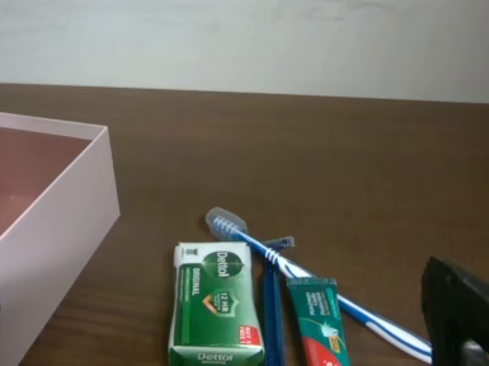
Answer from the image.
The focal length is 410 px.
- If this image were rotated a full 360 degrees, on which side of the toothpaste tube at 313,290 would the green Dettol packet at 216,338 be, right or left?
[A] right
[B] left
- [B]
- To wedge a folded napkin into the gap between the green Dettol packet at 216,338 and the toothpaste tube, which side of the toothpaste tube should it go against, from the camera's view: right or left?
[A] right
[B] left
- [B]
